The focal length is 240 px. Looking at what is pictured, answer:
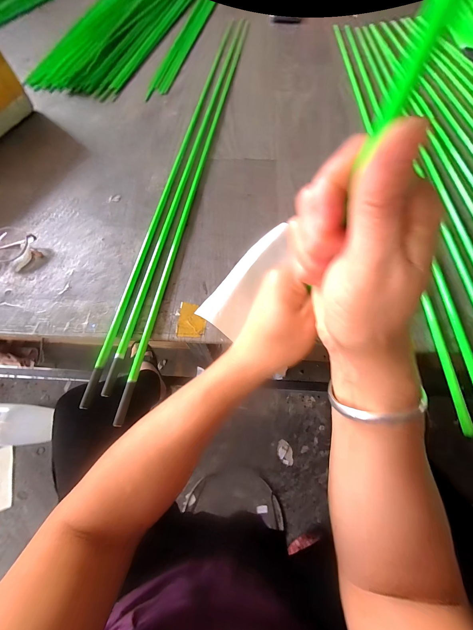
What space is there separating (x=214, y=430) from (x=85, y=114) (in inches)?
23.79

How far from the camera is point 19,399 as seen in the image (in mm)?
965

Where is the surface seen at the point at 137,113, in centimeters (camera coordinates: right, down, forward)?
(-18.9, -38.2, 46.0)

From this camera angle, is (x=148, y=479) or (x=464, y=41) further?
(x=464, y=41)

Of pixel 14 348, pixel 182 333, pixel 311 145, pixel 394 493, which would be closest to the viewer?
pixel 394 493

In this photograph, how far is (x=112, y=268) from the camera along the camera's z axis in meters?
0.320

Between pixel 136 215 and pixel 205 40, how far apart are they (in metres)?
0.530

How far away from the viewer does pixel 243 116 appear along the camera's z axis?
44.1cm

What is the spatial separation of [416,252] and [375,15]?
2.950ft

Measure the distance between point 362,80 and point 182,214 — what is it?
47.9 cm

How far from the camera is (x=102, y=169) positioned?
39.8 cm

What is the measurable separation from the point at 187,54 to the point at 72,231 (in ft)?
1.668

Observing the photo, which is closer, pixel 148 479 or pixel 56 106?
pixel 148 479

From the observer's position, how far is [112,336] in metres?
0.273

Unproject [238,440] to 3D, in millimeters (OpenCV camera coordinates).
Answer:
(8, 462, 894)

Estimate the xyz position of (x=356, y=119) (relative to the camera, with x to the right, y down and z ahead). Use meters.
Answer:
(0.212, -0.345, 0.428)

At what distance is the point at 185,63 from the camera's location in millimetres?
519

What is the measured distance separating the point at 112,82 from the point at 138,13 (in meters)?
0.264

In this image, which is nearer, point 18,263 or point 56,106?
point 18,263

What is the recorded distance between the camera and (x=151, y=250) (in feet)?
1.059

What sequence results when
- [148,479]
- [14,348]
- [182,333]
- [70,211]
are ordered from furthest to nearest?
[14,348], [70,211], [182,333], [148,479]

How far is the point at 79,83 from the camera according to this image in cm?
48.6

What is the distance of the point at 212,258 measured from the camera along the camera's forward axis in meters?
0.321
